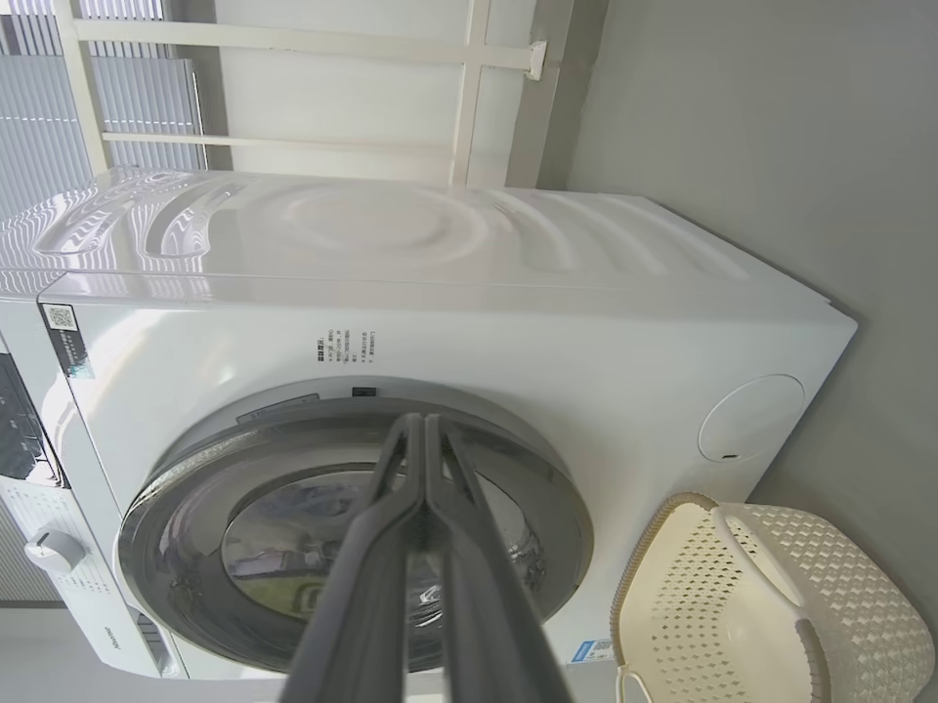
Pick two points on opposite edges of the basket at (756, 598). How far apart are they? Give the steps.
Physical size ≈ 26.8 cm
Opposite edges: (616, 598), (905, 598)
Apparent size = 905 - 616 = 289 px
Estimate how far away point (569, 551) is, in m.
0.457
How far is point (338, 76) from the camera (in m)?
0.950
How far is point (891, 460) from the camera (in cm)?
37.7
